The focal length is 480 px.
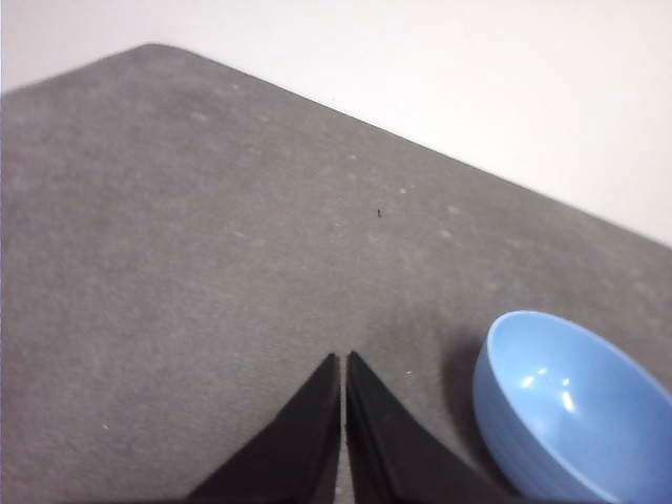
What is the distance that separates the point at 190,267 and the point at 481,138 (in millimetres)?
529

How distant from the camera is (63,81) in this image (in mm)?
448

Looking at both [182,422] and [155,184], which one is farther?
[155,184]

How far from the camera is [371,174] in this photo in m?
0.550

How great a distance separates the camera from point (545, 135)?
697 millimetres

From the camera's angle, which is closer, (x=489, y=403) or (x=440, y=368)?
(x=489, y=403)

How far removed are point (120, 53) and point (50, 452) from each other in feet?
1.664

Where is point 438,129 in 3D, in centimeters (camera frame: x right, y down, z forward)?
(13.9, -18.1, 70.2)

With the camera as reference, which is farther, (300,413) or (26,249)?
(26,249)

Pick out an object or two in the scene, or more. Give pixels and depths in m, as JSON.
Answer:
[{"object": "blue bowl", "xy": [572, 411], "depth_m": 0.315}]

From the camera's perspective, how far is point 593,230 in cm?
69.5

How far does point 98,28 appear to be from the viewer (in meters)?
0.652

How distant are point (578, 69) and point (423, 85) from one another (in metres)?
0.206

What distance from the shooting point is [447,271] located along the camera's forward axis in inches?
17.11

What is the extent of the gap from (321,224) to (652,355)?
338 mm

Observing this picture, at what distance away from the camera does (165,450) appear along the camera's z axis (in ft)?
0.683

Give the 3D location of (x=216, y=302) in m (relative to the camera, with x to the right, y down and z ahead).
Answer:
(-0.078, 0.031, 0.291)

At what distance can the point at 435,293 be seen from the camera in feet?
1.298
